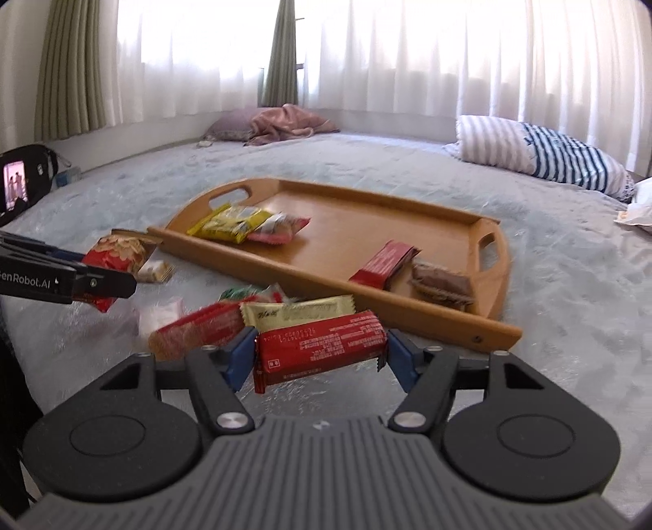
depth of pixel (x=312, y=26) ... 1458 mm
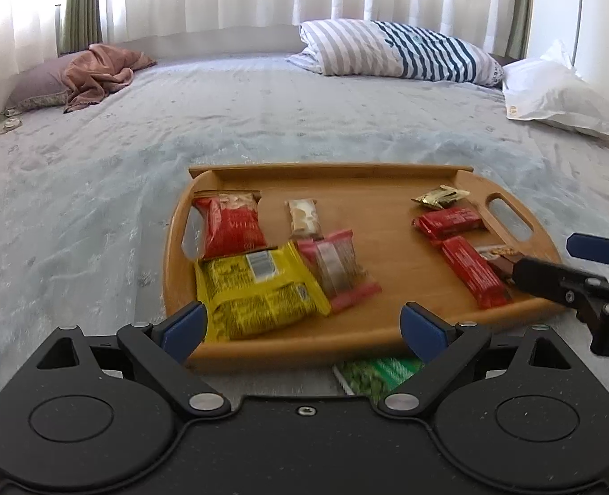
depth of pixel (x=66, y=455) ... 38 mm
